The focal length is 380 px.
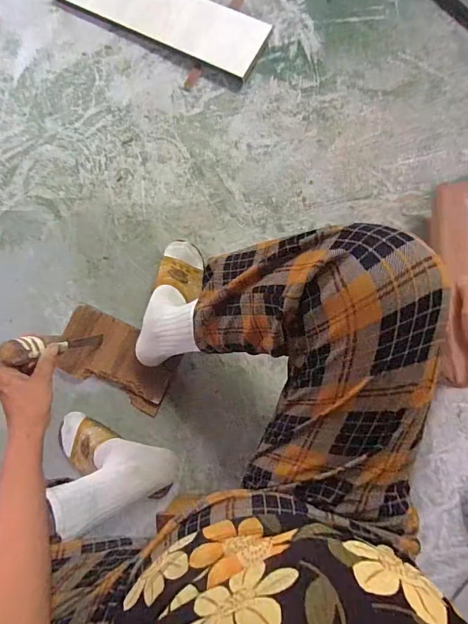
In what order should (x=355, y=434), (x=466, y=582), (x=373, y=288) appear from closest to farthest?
(x=373, y=288), (x=355, y=434), (x=466, y=582)

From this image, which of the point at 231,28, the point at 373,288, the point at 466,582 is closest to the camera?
the point at 373,288

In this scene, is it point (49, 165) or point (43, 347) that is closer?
point (43, 347)

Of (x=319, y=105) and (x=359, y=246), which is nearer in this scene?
(x=359, y=246)

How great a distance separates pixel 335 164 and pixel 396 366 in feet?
1.636

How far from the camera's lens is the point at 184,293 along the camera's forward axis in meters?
0.649

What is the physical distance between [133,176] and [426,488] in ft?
2.451

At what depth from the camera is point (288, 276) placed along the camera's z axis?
1.204 feet

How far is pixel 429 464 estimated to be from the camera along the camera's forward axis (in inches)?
25.41

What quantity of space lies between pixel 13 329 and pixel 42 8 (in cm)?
65.1

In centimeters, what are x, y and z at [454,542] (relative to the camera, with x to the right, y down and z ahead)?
(34.1, 35.6, 62.6)

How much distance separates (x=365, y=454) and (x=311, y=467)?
2.12 inches

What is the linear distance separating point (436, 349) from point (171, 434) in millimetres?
487

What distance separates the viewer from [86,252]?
2.341ft

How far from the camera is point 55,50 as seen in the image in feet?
2.410

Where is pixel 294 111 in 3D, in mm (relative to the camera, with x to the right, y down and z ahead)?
(115, -381, 706)

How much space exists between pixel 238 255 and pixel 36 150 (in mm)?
542

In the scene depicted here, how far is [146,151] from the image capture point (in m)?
0.718

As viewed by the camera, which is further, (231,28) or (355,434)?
(231,28)

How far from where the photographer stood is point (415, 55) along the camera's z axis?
2.232 feet

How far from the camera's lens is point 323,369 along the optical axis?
13.93 inches

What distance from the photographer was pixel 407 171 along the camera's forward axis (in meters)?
0.688

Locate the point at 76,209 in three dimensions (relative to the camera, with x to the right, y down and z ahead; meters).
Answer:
(-0.307, -0.200, 0.721)
